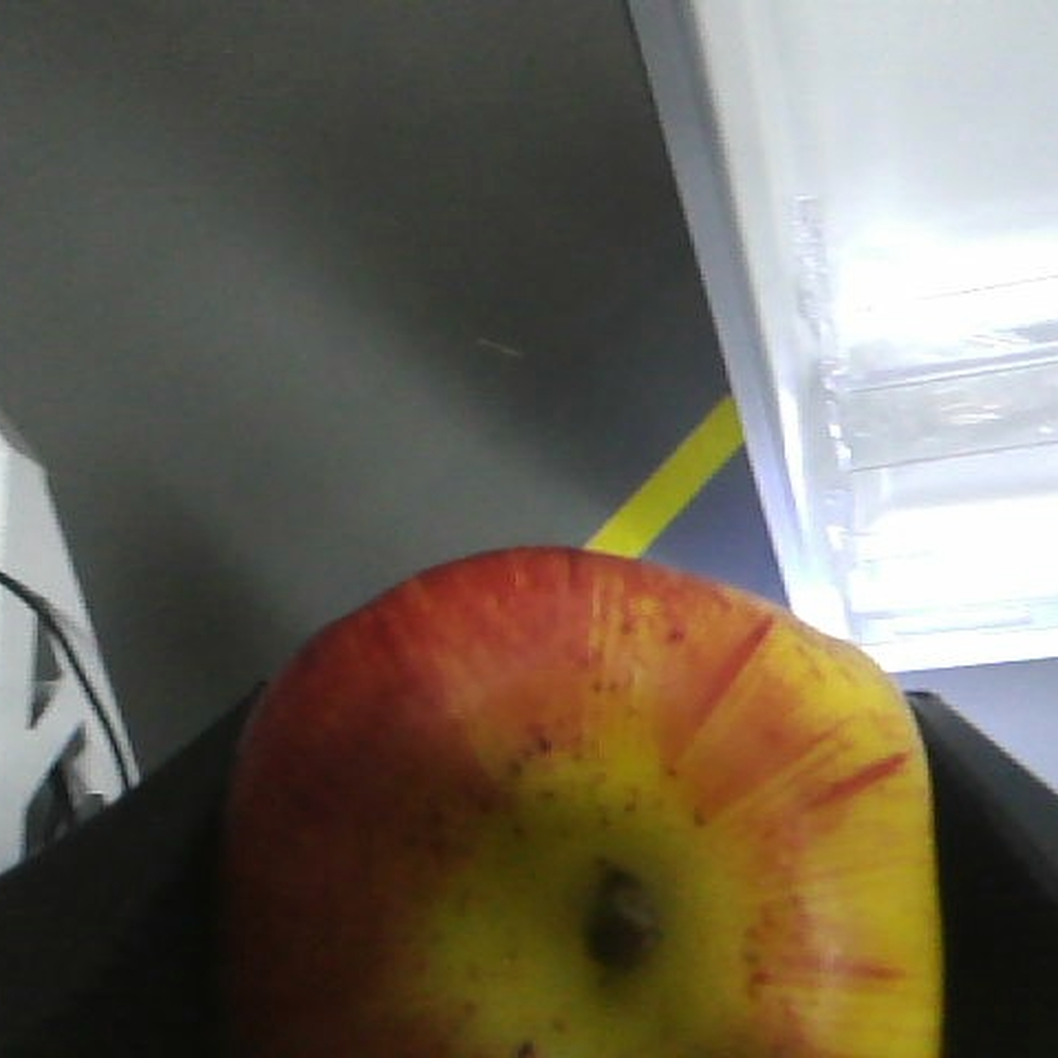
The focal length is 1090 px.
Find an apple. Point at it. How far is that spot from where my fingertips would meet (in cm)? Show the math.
Where the fingertips would meet: at (600, 766), depth ≈ 12.0 cm
Apple: at (585, 772), depth ≈ 8.5 cm
Forward = object depth - fingertip depth = 8.5 - 12.0 = -3.5 cm
Right of the fingertips ≈ -0.1 cm
Down from the fingertips ≈ -0.8 cm
Total distance = √(forward² + right² + down²) = √((-3.5)² + (-0.1)² + (-0.8)²) = 3.6 cm
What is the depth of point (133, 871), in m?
0.078
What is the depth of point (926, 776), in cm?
9.4
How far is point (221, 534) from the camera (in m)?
1.352
